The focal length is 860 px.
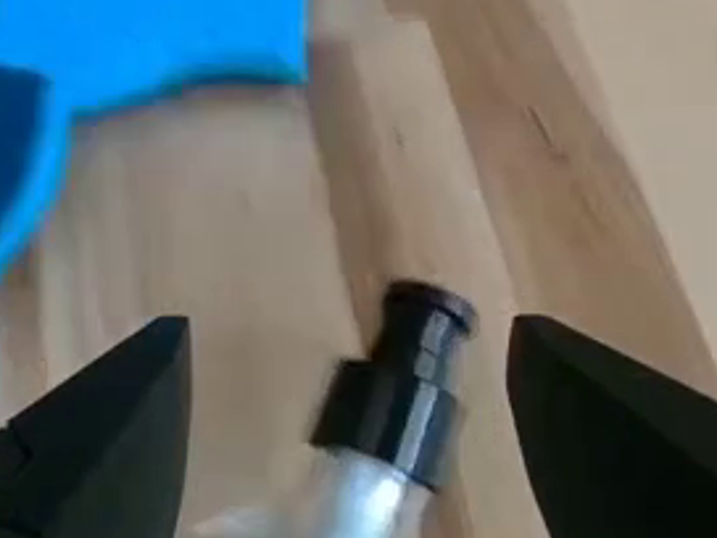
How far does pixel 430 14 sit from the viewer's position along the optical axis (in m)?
0.273

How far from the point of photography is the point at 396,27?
0.273 metres

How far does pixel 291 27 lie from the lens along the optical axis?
0.835 feet

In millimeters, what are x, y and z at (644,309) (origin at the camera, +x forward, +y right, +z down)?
(236, 75, 10)

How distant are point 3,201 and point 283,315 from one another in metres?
0.085

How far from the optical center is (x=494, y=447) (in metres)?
0.225

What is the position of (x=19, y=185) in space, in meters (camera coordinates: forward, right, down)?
(0.233, -0.096, -0.023)

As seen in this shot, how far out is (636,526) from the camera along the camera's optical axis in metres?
0.080

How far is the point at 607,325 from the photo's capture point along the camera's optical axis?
235 mm

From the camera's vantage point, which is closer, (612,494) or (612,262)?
(612,494)

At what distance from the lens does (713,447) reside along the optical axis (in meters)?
0.074

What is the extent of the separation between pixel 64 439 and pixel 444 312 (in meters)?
0.127

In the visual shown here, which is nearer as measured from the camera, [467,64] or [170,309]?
[170,309]

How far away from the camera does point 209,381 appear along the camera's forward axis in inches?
9.24

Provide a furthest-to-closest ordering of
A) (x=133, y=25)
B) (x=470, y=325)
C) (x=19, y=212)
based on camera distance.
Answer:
1. (x=133, y=25)
2. (x=19, y=212)
3. (x=470, y=325)

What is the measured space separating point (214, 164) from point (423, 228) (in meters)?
0.066

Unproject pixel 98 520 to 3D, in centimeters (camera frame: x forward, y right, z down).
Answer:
(6.8, -2.1, 2.0)

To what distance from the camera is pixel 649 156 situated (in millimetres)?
251

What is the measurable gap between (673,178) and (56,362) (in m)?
0.183

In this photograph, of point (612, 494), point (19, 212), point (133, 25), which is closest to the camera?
point (612, 494)

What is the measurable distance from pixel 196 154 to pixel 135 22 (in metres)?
0.046

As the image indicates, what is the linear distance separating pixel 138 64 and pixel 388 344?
4.99 inches

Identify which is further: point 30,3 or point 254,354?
point 30,3
